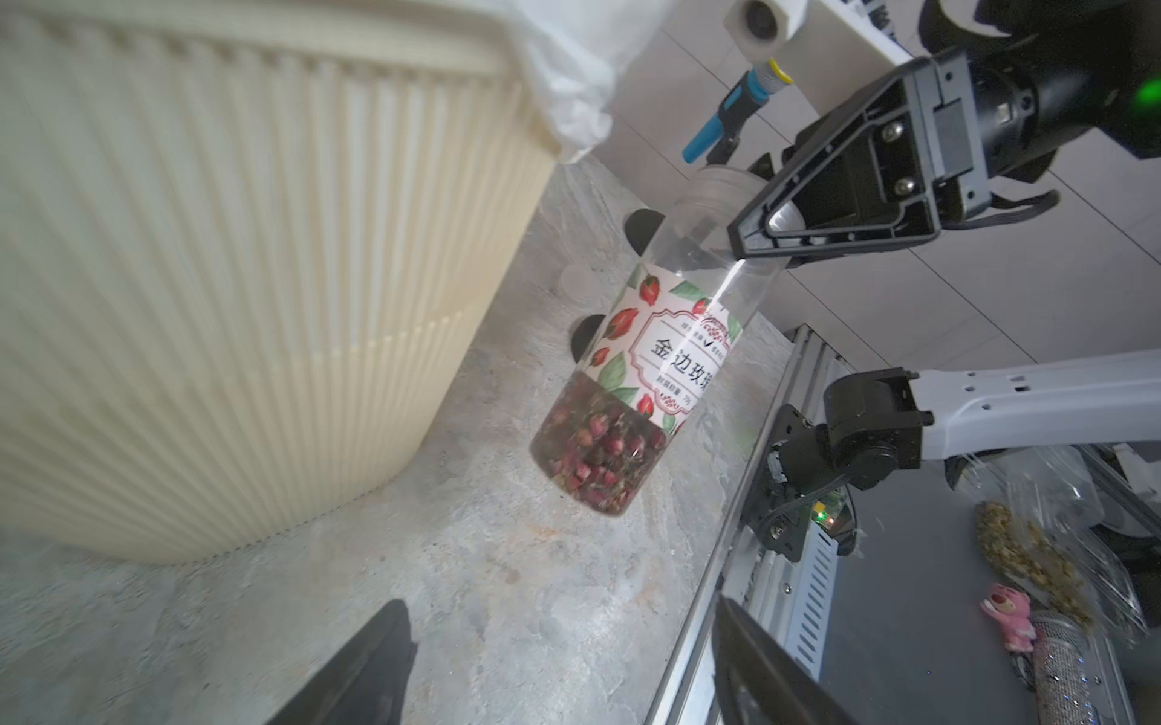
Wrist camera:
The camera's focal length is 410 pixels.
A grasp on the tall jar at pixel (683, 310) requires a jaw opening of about 6.2 centimeters.
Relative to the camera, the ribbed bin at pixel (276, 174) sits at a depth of 7.5 centimeters.
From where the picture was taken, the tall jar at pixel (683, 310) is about 19.9 centimeters away.
